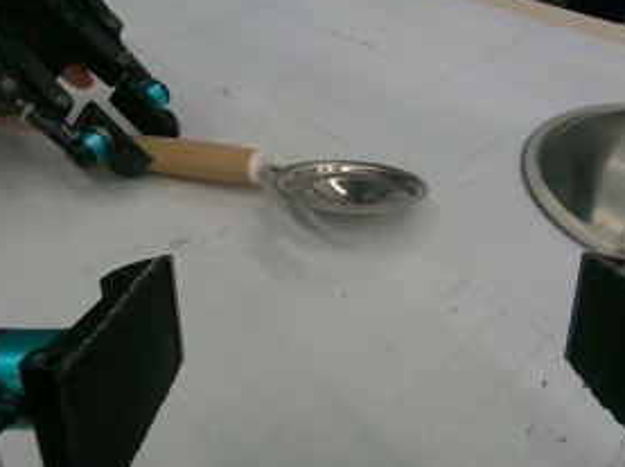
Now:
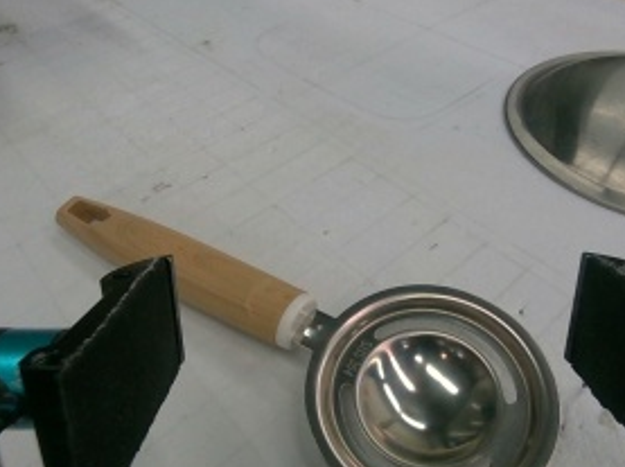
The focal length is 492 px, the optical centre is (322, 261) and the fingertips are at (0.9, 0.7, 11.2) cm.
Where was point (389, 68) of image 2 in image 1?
[405, 120]
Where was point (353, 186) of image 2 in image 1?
[370, 244]
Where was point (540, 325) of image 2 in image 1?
[565, 399]
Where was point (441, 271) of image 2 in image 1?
[461, 338]
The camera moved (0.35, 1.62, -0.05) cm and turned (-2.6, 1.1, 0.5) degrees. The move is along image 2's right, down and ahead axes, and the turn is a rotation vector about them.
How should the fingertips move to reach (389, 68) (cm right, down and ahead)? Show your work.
Same point in image 1: (405, 120)
Lens distortion: small
Corrected for the turn = (405, 120) rotated by (2.6, -1.1, -0.5) degrees = (395, 95)
Shift in y = 95 - 68 = 27 px
Pixels from centre = 95 - 261 = -166 px
Depth = (focal length * move down - pixels from centre * move ahead) / shift = (492 * 1.62 - (-166) * (-0.05)) / 27 = (797.04 - 8.3) / 27 = 788.74 / 27 = 29.2 cm
Right of the camera = (x - centre x) * depth / focal length = (389 - 322) * 29.2 / 492 = 4.0 cm
Down from the camera = (y - centre y) * depth / focal length = (68 - 261) * 29.2 / 492 = -11.5 cm
From the fingertips = (right, down, depth) - fingertips = (4.0, -11.5, 29.2) - (0.9, 0.7, 11.2) = (3.1, -12.2, 18.0) cm
Would the fingertips close on that exact spot? no
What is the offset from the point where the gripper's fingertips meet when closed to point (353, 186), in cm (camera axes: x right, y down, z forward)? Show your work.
Same point in image 1: (370, 244)
Lens distortion: small
Corrected for the turn = (370, 244) rotated by (2.6, -1.1, -0.5) degrees = (360, 221)
Shift in y = 221 - 186 = 35 px
Pixels from centre = 221 - 261 = -40 px
Depth = (focal length * move down - pixels from centre * move ahead) / shift = (492 * 1.62 - (-40) * (-0.05)) / 35 = (797.04 - 2) / 35 = 795.04 / 35 = 22.7 cm
Right of the camera = (x - centre x) * depth / focal length = (353 - 322) * 22.7 / 492 = 1.4 cm
Down from the camera = (y - centre y) * depth / focal length = (186 - 261) * 22.7 / 492 = -3.5 cm
From the fingertips = (right, down, depth) - fingertips = (1.4, -3.5, 22.7) - (0.9, 0.7, 11.2) = (0.5, -4.2, 11.5) cm
Would the fingertips close on that exact spot? no
